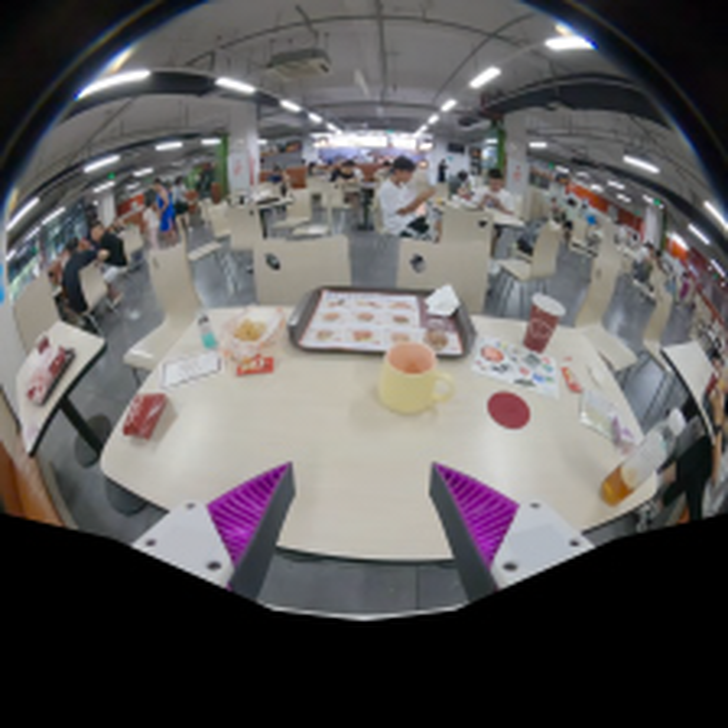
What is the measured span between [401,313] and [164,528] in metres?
0.711

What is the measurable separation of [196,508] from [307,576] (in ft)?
3.537

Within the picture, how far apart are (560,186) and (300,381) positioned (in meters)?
8.569

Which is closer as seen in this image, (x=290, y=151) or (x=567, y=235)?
(x=567, y=235)

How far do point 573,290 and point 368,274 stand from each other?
279.4 centimetres

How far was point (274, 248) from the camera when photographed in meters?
0.920

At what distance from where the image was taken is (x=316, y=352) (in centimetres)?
62.5

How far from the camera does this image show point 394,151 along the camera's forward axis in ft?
19.877

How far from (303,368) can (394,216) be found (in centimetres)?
235.0

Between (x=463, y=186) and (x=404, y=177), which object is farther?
(x=463, y=186)

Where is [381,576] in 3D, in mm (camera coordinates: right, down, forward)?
(66, 807, 843)

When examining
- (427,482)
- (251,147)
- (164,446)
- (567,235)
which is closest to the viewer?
(427,482)

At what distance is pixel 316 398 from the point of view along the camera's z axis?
0.522 meters

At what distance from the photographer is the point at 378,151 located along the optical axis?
6085 millimetres

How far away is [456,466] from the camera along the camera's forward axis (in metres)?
0.408

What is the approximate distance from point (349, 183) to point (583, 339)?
14.794 feet

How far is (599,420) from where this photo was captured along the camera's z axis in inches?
17.22

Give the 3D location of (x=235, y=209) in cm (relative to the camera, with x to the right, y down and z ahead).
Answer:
(-108.6, -129.4, 195.9)

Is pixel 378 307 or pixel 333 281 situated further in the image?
pixel 333 281

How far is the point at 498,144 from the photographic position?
4.707m

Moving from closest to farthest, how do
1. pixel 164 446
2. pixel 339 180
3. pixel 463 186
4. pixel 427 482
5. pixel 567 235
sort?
pixel 427 482 → pixel 164 446 → pixel 463 186 → pixel 339 180 → pixel 567 235

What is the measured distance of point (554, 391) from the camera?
52.1 cm

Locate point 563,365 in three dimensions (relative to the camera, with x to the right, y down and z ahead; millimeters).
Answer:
(504, 6, 588)
